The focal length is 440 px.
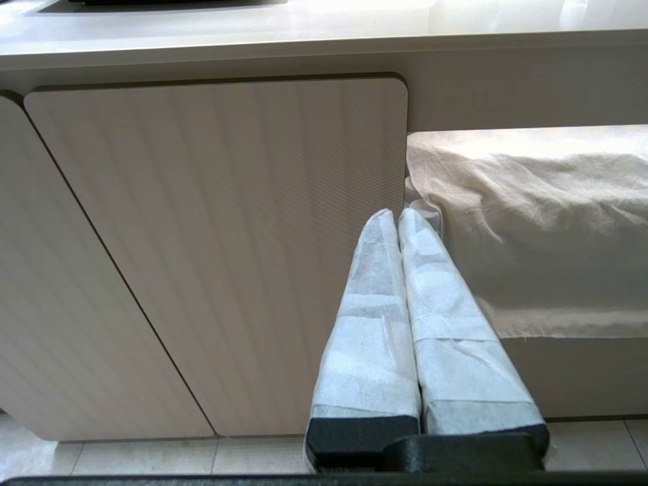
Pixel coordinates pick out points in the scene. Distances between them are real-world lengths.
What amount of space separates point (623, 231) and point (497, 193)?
224 millimetres

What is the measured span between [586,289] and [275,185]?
0.59m

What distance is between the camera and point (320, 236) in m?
0.60

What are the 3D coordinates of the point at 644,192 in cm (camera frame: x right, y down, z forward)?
(54.8, -8.8, 70.8)

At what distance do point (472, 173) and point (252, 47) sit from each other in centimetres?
45.5

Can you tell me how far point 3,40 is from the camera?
1.624ft

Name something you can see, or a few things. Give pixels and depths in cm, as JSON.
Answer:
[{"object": "cabinet door", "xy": [217, 237], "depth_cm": 61.2}]

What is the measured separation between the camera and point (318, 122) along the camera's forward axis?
48.6 centimetres

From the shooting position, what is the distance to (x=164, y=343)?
2.610ft

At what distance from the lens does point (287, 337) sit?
0.76 metres

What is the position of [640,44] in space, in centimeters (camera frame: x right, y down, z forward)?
(31.9, -20.0, 41.9)

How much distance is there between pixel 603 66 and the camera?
1.430 feet

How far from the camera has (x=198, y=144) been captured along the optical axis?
51.2 centimetres

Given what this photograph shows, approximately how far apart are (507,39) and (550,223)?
40.3 centimetres

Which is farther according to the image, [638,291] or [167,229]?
[638,291]

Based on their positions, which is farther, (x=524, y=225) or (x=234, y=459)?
(x=234, y=459)

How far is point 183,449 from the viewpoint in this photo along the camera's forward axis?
106.9 cm
